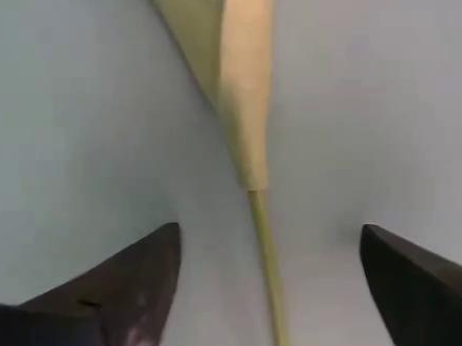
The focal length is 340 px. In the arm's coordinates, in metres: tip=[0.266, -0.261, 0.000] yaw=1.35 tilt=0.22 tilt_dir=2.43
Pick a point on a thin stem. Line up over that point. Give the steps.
Thin stem: at (261, 233)
Spot straight below the gripper: (272, 236)
Offset right in the image ≈ -0.004 m
Offset up in the image ≈ 0.001 m
Image right, in the arm's axes = (cos(yaw), sin(yaw)) = (cos(1.35), sin(1.35)) = (0.219, 0.976)
Image up, in the arm's axes = (-sin(yaw), cos(yaw)) = (-0.976, 0.219)
Move = offset right × image right + offset up × image up = -0.004 × (0.219, 0.976) + 0.001 × (-0.976, 0.219) = (-0.002, -0.004) m
Goal = tip + move = (0.266, -0.261) + (-0.002, -0.004) = (0.264, -0.265) m
Length of the move = √((-0.002)² + (-0.004)²) = 0.004 m
Lined up to begin with (within 0.02 m)? 0.004 < 0.02, so yes
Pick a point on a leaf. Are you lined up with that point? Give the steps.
Leaf: at (241, 88)
Spot straight below the gripper: (272, 236)
Offset right in the image ≈ -0.011 m
Offset up in the image ≈ 0.047 m
Image right, in the arm's axes = (cos(yaw), sin(yaw)) = (cos(1.35), sin(1.35)) = (0.219, 0.976)
Image up, in the arm's axes = (-sin(yaw), cos(yaw)) = (-0.976, 0.219)
Move = offset right × image right + offset up × image up = -0.011 × (0.219, 0.976) + 0.047 × (-0.976, 0.219) = (-0.048, 0.000) m
Goal = tip + move = (0.266, -0.261) + (-0.048, 0.000) = (0.218, -0.261) m
Length of the move = √((-0.048)² + 0.000²) = 0.048 m
Lined up (within 0.02 m)? 0.048 ≥ 0.02, so no
